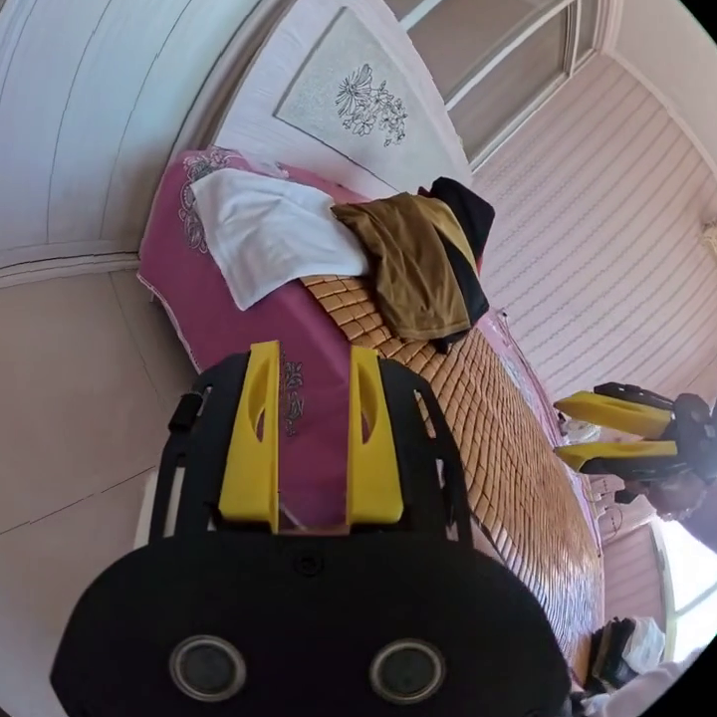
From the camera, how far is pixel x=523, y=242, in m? 1.695 m
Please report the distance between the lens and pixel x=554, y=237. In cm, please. 158.3 cm
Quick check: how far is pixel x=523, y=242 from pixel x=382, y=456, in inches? 84.8 in
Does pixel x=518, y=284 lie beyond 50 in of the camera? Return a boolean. true
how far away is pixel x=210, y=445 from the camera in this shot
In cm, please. 7.0 cm
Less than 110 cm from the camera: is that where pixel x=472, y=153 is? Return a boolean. false
